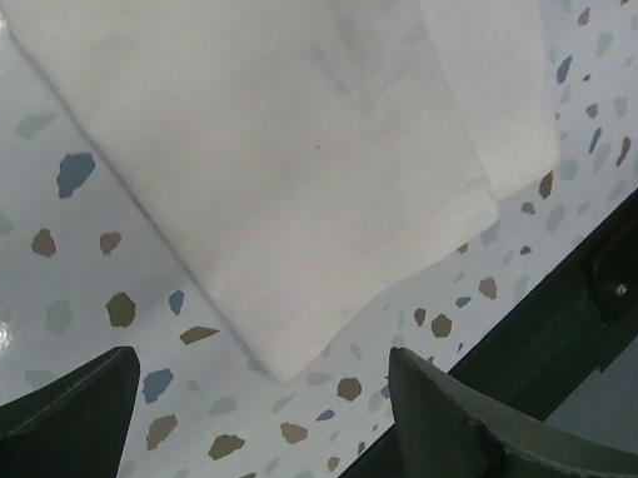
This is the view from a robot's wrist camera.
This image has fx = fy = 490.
What's the left-right separation from the fingertips to the white cloth at pixel [275, 113] in metres?
Answer:
Close to 0.004 meters right.
How far does the arm still need to advance before the fingertips are even with the white cloth at pixel [275, 113] in metres?
Answer:
About 0.114 meters along the axis.
